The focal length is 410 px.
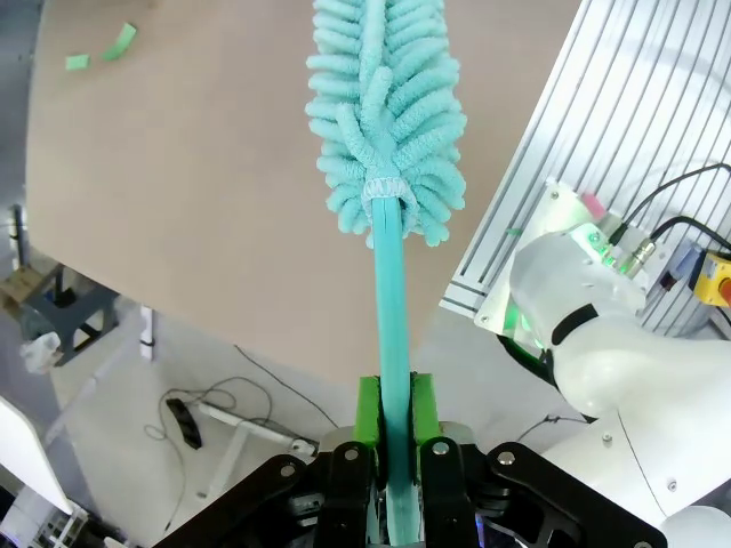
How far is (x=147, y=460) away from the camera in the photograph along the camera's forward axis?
7.446 ft

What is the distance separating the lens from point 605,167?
0.487 metres

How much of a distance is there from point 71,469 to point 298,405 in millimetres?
2721

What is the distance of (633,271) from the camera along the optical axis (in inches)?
18.61

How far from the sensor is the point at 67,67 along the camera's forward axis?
1.188 feet

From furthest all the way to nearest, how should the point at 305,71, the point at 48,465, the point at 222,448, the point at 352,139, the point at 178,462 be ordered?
1. the point at 178,462
2. the point at 222,448
3. the point at 48,465
4. the point at 305,71
5. the point at 352,139

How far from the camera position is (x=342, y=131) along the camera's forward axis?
0.136 m

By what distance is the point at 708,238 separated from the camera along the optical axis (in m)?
0.492

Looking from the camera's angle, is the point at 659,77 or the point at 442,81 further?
the point at 659,77

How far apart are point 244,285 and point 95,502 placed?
162.19 inches

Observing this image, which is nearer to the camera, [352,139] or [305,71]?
[352,139]

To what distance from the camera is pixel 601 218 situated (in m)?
0.507

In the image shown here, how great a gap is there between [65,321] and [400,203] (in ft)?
5.565

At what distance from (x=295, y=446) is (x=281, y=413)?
18.2 centimetres

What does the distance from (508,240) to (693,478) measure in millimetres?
406

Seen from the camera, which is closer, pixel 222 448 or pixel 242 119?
pixel 242 119

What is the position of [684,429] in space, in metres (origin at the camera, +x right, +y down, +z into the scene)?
(0.220, 0.104, 0.218)

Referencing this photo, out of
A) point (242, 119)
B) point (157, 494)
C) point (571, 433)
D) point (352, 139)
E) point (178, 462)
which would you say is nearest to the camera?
point (352, 139)

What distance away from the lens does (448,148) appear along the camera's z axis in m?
0.144

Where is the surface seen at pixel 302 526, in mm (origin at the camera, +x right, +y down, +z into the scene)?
(-18, 65, 96)

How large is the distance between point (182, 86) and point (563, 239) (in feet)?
1.623

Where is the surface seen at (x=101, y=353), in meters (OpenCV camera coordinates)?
(-1.442, 0.384, 1.867)

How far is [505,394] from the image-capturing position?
1.616 m
